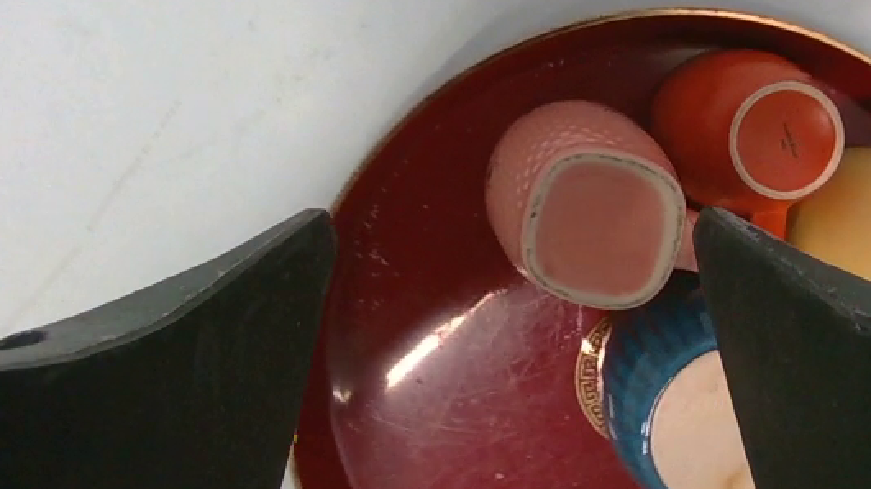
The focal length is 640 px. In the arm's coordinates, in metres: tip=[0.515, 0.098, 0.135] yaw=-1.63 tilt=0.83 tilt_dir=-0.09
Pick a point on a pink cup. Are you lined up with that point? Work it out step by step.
Pink cup: at (584, 202)
Going straight down, the gripper lands at: (509, 204)
Gap right in the image ≈ 0.020 m
Gap up in the image ≈ 0.001 m
Image right, in the arm's axes = (cos(yaw), sin(yaw)) = (cos(-1.63), sin(-1.63)) = (-0.059, -0.998)
Image up, in the arm's axes = (-sin(yaw), cos(yaw)) = (0.998, -0.059)
Move = gap right × image right + gap up × image up = 0.020 × (-0.059, -0.998) + 0.001 × (0.998, -0.059) = (0.000, -0.020) m
Target = tip + move = (0.515, 0.098) + (0.000, -0.020) = (0.515, 0.078) m
Length of the move = √(0.000² + (-0.020)²) = 0.02000 m
Lined up (within 0.02 m)? 0.02000 ≥ 0.02, so no
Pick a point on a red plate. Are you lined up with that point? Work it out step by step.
Red plate: at (446, 429)
Going straight down, the gripper lands at: (509, 204)
Gap right in the image ≈ -0.025 m
Gap up in the image ≈ -0.108 m
Image right, in the arm's axes = (cos(yaw), sin(yaw)) = (cos(-1.63), sin(-1.63)) = (-0.059, -0.998)
Image up, in the arm's axes = (-sin(yaw), cos(yaw)) = (0.998, -0.059)
Move = gap right × image right + gap up × image up = -0.025 × (-0.059, -0.998) + (-0.108) × (0.998, -0.059) = (-0.106, 0.031) m
Target = tip + move = (0.515, 0.098) + (-0.106, 0.031) = (0.409, 0.129) m
Length of the move = √((-0.106)² + 0.031²) = 0.110 m
Lined up (within 0.02 m)? 0.110 ≥ 0.02, so no
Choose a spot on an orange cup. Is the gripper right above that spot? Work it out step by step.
Orange cup: at (752, 138)
Going straight down, the gripper lands at: (509, 204)
Gap right in the image ≈ 0.079 m
Gap up in the image ≈ 0.018 m
Image right, in the arm's axes = (cos(yaw), sin(yaw)) = (cos(-1.63), sin(-1.63)) = (-0.059, -0.998)
Image up, in the arm's axes = (-sin(yaw), cos(yaw)) = (0.998, -0.059)
Move = gap right × image right + gap up × image up = 0.079 × (-0.059, -0.998) + 0.018 × (0.998, -0.059) = (0.013, -0.080) m
Target = tip + move = (0.515, 0.098) + (0.013, -0.080) = (0.528, 0.018) m
Length of the move = √(0.013² + (-0.080)²) = 0.081 m
Lined up (within 0.02 m)? 0.081 ≥ 0.02, so no
